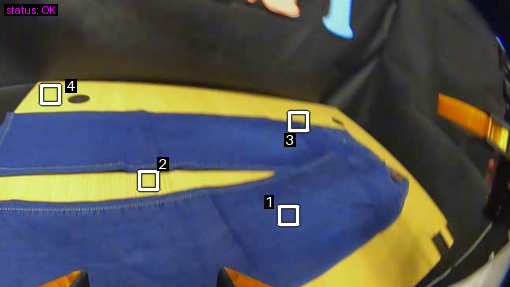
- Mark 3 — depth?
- About 72.5 cm
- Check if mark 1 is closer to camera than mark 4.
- Yep
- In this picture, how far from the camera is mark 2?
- About 33.1 cm
